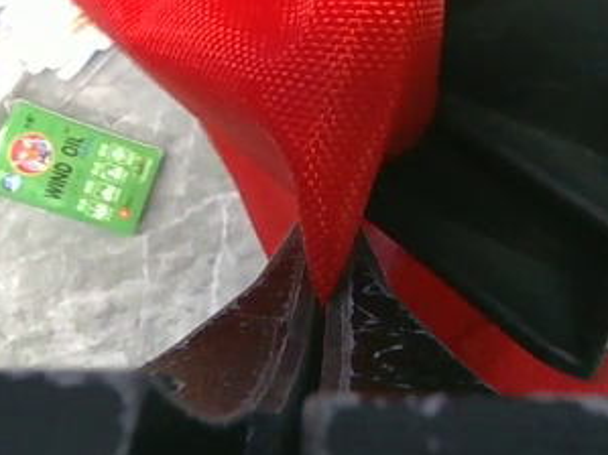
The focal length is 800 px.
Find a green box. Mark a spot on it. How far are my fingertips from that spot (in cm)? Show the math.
Where the fingertips would meet: at (335, 240), depth ≈ 14.9 cm
Green box: at (51, 161), depth ≈ 29.4 cm
Ahead = object depth − fingertip depth = 29.4 − 14.9 = 14.5 cm
Right of the fingertips ≈ -11.1 cm
Down from the fingertips ≈ -1.2 cm
Straight-line distance = √(ahead² + right² + down²) = √(14.5² + (-11.1)² + (-1.2)²) = 18.3 cm
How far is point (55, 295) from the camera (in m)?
0.31
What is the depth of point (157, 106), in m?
0.32
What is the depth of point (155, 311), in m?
0.33
